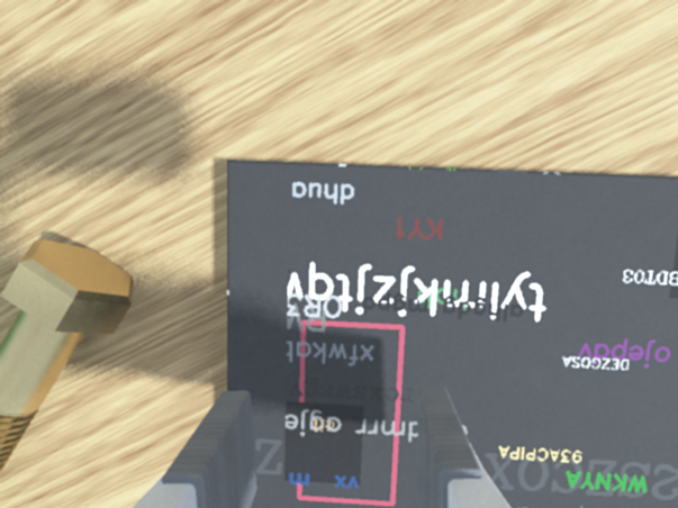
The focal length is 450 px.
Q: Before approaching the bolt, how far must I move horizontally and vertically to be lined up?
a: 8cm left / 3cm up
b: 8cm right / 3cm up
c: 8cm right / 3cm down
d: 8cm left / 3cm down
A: a
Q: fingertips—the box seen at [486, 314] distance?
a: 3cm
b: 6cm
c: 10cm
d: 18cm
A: b
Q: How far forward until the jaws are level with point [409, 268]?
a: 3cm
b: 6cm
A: a
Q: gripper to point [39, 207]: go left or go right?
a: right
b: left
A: b
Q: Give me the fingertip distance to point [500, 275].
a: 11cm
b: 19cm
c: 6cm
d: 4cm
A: c
